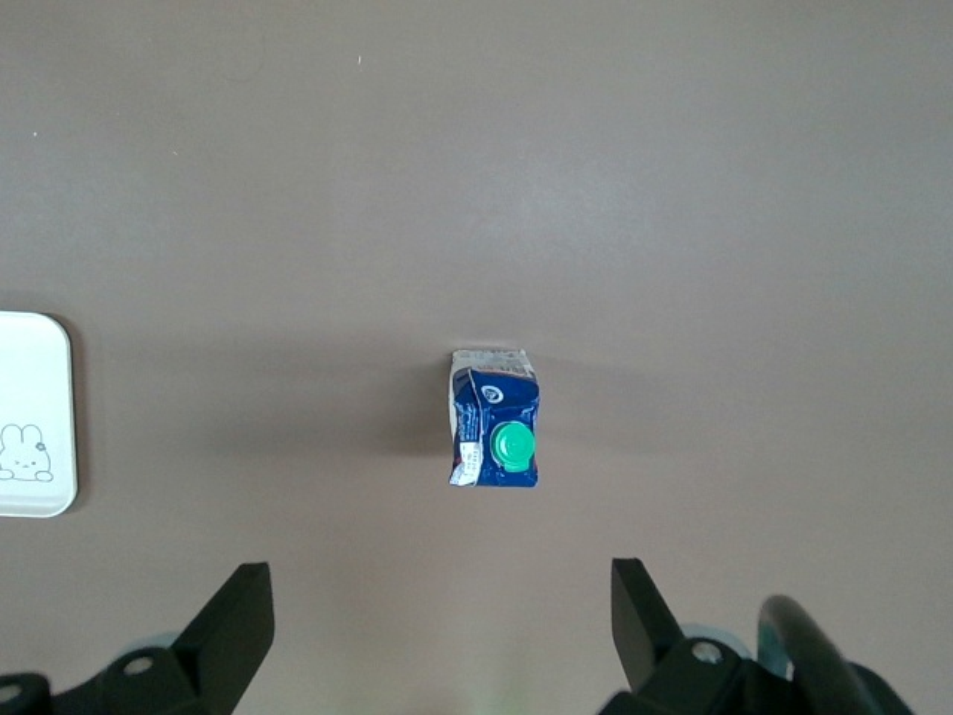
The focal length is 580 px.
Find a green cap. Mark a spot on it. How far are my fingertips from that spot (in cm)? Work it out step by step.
Where the fingertips would meet: pixel (442, 569), depth ≈ 16.4 cm
Green cap: pixel (511, 440), depth ≈ 41.7 cm
Forward = object depth - fingertip depth = 41.7 - 16.4 = 25.3 cm
Right of the fingertips ≈ 3.3 cm
Down from the fingertips ≈ -0.2 cm
Total distance = √(forward² + right² + down²) = √(25.3² + 3.3² + (-0.2)²) = 25.5 cm
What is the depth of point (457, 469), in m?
0.420
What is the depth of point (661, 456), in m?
0.631
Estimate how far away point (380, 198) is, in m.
0.579
